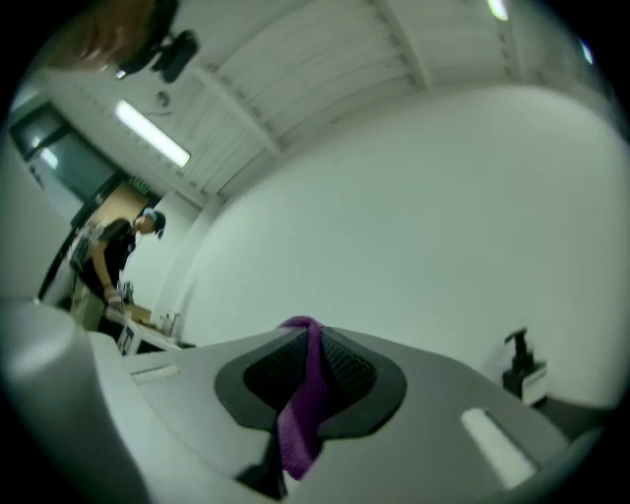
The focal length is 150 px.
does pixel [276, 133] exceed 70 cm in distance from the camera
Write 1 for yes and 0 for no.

1

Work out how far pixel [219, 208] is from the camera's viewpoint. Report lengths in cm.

204.8 cm

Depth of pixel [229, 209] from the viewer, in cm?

157.1 cm

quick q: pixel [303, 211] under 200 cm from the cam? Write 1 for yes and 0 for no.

1

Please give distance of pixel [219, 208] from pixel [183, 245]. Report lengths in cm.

83.2 cm

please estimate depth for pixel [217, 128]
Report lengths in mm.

1308 mm

